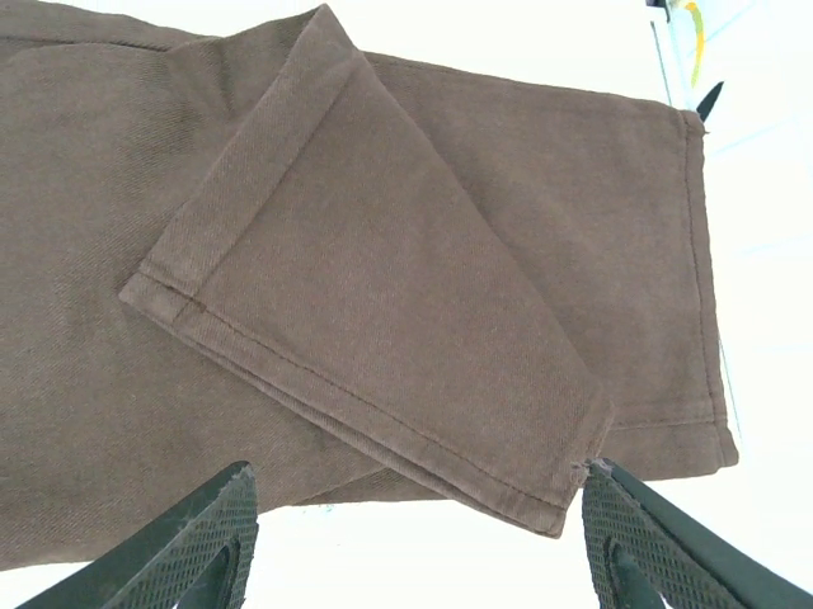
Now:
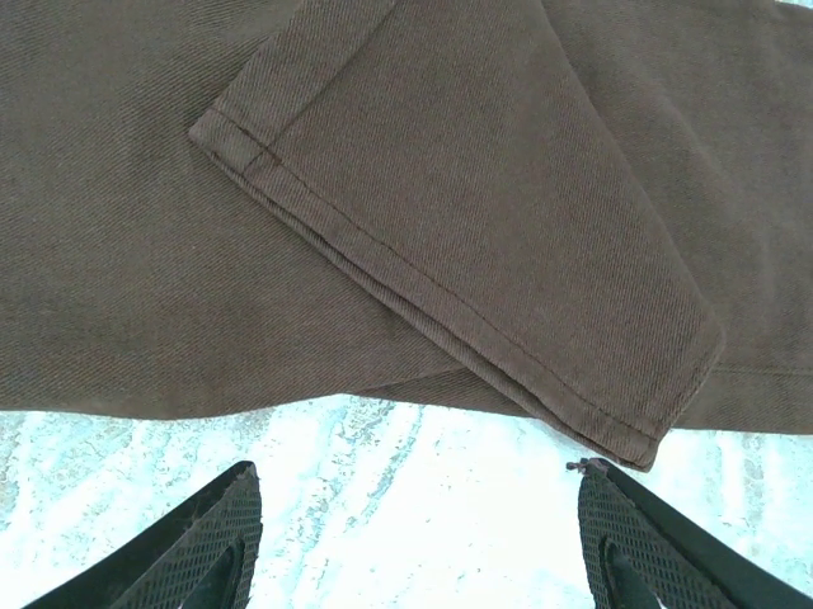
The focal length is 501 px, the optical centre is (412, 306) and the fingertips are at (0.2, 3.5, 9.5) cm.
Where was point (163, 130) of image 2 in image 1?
[95, 295]
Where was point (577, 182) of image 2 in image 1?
[473, 286]
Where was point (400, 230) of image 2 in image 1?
[319, 353]
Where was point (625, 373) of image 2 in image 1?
[532, 452]
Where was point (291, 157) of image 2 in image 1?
[215, 303]
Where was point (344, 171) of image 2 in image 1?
[264, 308]
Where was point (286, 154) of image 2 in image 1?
[210, 300]
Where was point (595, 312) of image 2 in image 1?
[501, 401]
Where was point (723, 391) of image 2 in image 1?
[626, 447]
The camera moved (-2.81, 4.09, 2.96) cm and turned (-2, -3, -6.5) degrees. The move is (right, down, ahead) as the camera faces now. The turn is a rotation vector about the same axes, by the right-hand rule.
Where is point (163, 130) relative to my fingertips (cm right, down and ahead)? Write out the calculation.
Match in image 1: (95, 295)
Lens distortion: small
With the camera's turn undone = (95, 295) rotated by (2, 3, 6.5) degrees = (134, 245)
Shift in y = 245 - 130 = 115 px
Pixels from centre = 245 - 306 = -61 px
Depth = (focal length · move down - pixels from centre · move ahead) / shift = (501 · 4.09 - (-61) · 2.96) / 115 = (2049.09 - (-180.56)) / 115 = 2229.65 / 115 = 19.4 cm
Right of the camera = (x - centre x) · depth / focal length = (163 - 412) · 19.4 / 501 = -9.6 cm
Down from the camera = (y - centre y) · depth / focal length = (130 - 306) · 19.4 / 501 = -6.8 cm
From the fingertips = (right, down, depth) - fingertips = (-9.6, -6.8, 19.4) - (0.2, 3.5, 9.5) = (-9.8, -10.3, 9.9) cm
Between the fingers? no
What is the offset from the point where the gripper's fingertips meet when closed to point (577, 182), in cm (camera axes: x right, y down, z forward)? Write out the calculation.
Match in image 1: (473, 286)
Lens distortion: small
With the camera's turn undone = (473, 286) rotated by (2, 3, 6.5) degrees = (503, 277)
Shift in y = 277 - 182 = 95 px
Pixels from centre = 277 - 306 = -29 px
Depth = (focal length · move down - pixels from centre · move ahead) / shift = (501 · 4.09 - (-29) · 2.96) / 95 = (2049.09 - (-85.84)) / 95 = 2134.93 / 95 = 22.5 cm
Right of the camera = (x - centre x) · depth / focal length = (577 - 412) · 22.5 / 501 = 7.4 cm
Down from the camera = (y - centre y) · depth / focal length = (182 - 306) · 22.5 / 501 = -5.6 cm
From the fingertips = (right, down, depth) - fingertips = (7.4, -5.6, 22.5) - (0.2, 3.5, 9.5) = (7.2, -9.1, 13.0) cm
Between the fingers? no
